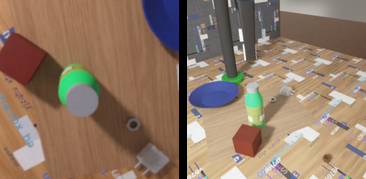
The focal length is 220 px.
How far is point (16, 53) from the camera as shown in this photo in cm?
26.2

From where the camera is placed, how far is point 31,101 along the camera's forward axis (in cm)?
32.6

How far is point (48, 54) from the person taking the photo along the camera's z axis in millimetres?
315

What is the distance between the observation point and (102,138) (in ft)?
1.15

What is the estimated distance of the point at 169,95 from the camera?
34.9cm

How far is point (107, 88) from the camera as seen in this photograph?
336mm

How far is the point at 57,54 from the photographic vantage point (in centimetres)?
31.7
